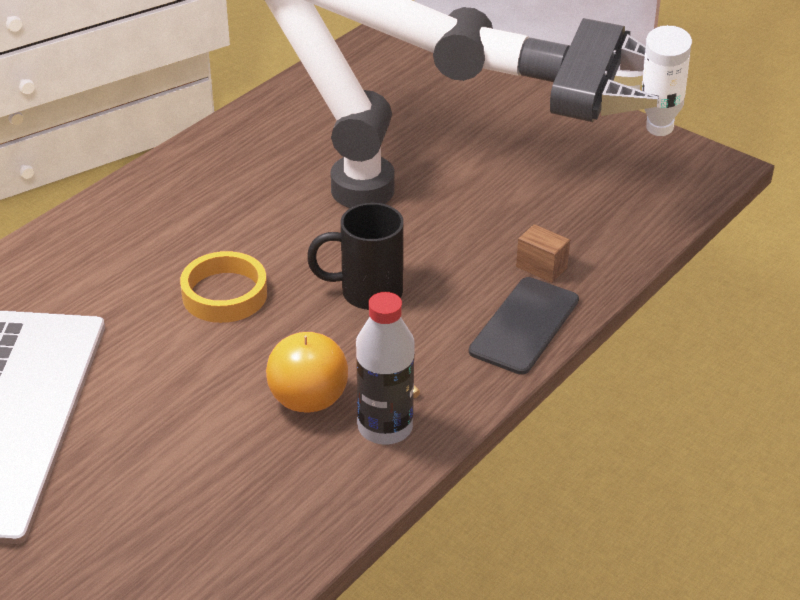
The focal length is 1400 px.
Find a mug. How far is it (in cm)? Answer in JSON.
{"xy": [365, 256], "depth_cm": 147.4}
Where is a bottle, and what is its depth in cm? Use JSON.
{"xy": [666, 76], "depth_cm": 146.6}
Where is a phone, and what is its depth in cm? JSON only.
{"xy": [524, 325], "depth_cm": 149.1}
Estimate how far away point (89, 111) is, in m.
2.841
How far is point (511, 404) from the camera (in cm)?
141.2
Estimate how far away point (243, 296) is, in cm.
150.0
